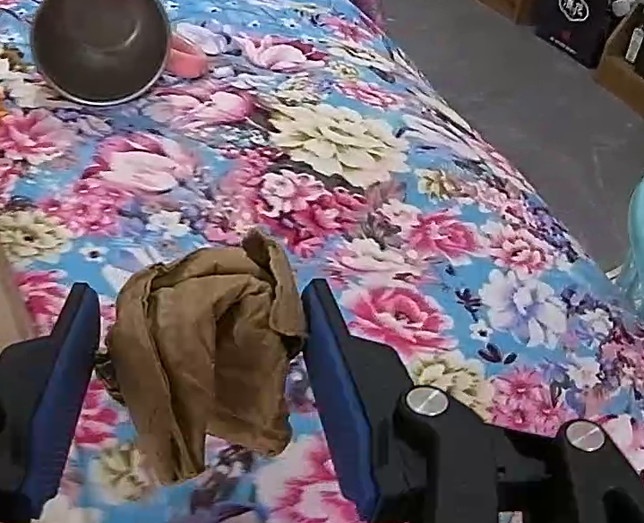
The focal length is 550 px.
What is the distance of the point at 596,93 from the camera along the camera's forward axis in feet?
5.253

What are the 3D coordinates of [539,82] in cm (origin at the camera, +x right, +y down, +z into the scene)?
(70.2, -51.4, 157.6)

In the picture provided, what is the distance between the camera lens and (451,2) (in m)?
2.021

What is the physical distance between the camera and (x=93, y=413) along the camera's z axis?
161 mm

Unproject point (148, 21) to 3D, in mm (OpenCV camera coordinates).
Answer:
(-93, -132, 272)

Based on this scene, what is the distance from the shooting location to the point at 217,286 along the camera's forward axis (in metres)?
0.114

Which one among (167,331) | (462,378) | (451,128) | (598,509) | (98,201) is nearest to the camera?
(598,509)

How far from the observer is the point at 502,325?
21.2cm

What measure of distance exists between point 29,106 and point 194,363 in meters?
0.233

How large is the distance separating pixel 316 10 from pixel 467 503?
0.388m

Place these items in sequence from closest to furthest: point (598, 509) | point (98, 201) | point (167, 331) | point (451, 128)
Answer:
point (598, 509) → point (167, 331) → point (98, 201) → point (451, 128)

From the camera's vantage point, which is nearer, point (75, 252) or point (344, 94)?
point (75, 252)

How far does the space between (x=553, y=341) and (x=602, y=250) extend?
98.5cm

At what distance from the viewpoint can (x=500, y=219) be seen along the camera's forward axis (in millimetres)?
260

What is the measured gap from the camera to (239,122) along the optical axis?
0.280 metres

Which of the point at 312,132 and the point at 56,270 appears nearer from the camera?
the point at 56,270

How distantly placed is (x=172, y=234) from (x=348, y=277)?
7.5 cm

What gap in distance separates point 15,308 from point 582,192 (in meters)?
1.253

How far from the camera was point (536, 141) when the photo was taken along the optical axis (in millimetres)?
1319

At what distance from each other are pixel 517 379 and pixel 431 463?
13.5 centimetres

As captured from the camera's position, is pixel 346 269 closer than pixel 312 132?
Yes

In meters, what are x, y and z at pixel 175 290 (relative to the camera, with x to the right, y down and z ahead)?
(-0.030, 0.006, 0.113)

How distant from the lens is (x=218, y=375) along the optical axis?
11.2 cm
